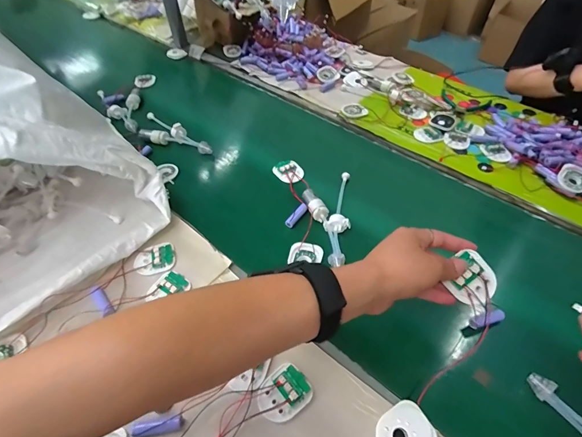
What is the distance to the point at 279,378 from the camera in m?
0.380

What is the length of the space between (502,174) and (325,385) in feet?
1.646

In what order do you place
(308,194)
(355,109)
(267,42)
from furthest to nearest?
(267,42) → (355,109) → (308,194)

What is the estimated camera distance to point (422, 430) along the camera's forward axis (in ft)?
1.131

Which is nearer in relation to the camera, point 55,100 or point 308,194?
point 55,100

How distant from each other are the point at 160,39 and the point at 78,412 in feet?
4.247

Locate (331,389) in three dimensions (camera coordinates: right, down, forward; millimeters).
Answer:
(45, 190, 378)

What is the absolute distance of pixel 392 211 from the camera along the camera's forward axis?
2.118 feet

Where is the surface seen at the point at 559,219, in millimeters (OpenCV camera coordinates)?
(444, 2, 553)

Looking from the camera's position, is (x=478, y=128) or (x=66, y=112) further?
(x=478, y=128)

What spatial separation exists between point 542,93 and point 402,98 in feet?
1.097

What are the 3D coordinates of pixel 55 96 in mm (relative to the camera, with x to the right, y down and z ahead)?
(-312, -163, 455)

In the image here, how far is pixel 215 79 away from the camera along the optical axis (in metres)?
1.171

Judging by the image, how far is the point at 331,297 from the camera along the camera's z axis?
0.271 m

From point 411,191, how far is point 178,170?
45.2 centimetres

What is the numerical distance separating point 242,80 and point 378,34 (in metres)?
1.622

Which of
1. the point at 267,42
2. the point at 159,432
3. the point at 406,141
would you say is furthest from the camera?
the point at 267,42

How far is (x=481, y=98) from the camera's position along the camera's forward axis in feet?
2.659

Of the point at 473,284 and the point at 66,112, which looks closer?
the point at 473,284

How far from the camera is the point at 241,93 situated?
1.133m

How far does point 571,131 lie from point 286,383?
0.710 metres

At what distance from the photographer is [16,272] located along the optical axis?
0.510 meters

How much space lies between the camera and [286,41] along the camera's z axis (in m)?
0.924
